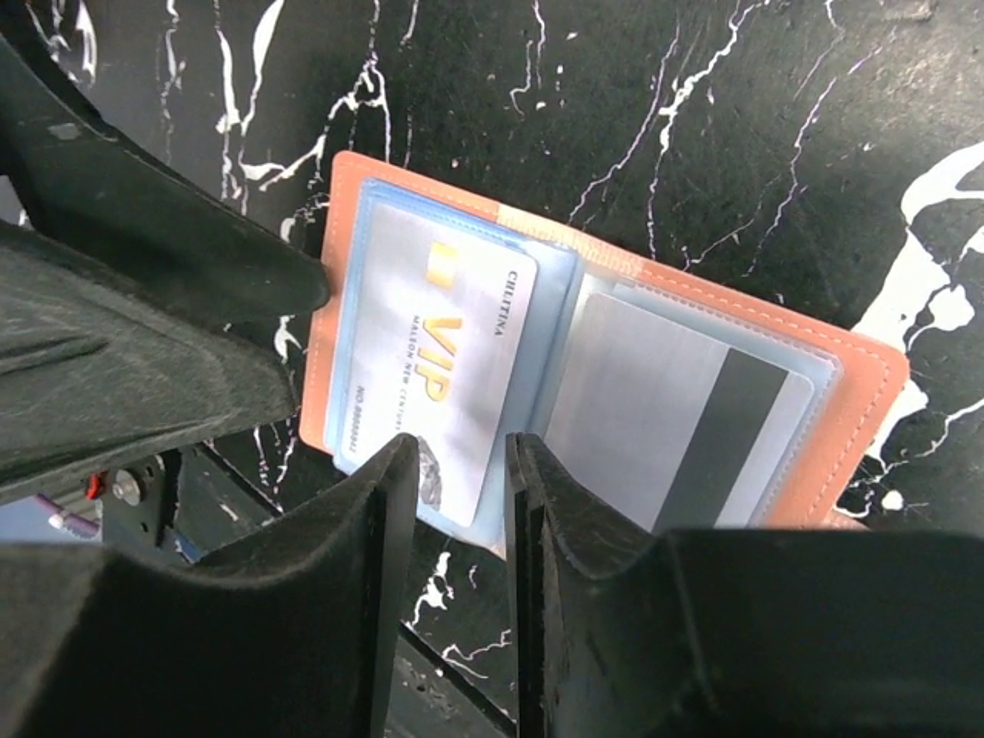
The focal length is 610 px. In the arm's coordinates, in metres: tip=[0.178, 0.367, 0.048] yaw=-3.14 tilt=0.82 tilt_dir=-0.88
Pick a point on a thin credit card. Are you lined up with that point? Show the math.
Thin credit card: pixel (712, 414)
Spot straight below the gripper: (507, 416)
Gap right in the picture ≈ 0.054 m
Gap up in the picture ≈ 0.011 m
Picture right, in the arm's axes = (cos(yaw), sin(yaw)) = (cos(-3.14), sin(-3.14)) = (-1.000, -0.002)
Picture up, in the arm's axes = (-sin(yaw), cos(yaw)) = (0.002, -1.000)
Move = gap right × picture right + gap up × picture up = 0.054 × (-1.000, -0.002) + 0.011 × (0.002, -1.000) = (-0.054, -0.011) m
Goal = tip + move = (0.178, 0.367) + (-0.054, -0.011) = (0.124, 0.356) m
Distance to move = √((-0.054)² + (-0.011)²) = 0.055 m
Lined up (within 0.02 m)? 0.055 ≥ 0.02, so no
